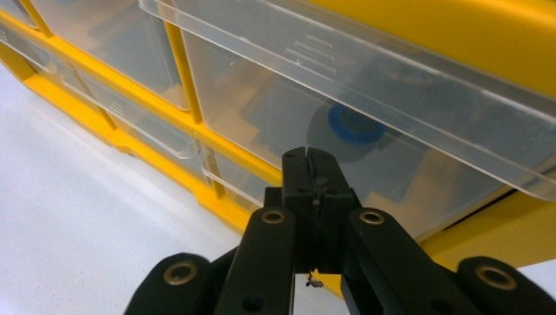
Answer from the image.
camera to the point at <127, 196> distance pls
about 25.3 centimeters
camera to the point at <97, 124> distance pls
about 26.2 centimeters
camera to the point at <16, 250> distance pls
about 22.5 centimeters
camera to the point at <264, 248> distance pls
about 6.3 centimeters
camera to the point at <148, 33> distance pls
about 11.5 centimeters
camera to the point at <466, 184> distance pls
about 8.5 centimeters
